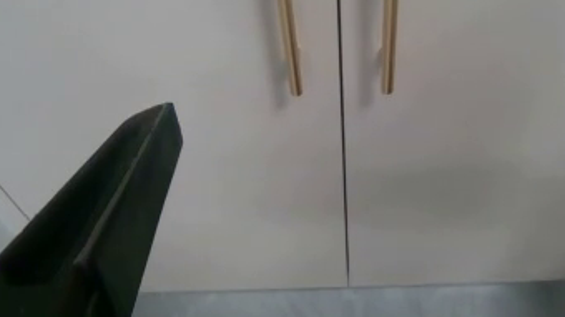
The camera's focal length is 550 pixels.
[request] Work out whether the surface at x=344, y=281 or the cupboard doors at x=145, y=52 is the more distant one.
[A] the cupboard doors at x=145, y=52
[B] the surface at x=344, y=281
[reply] B
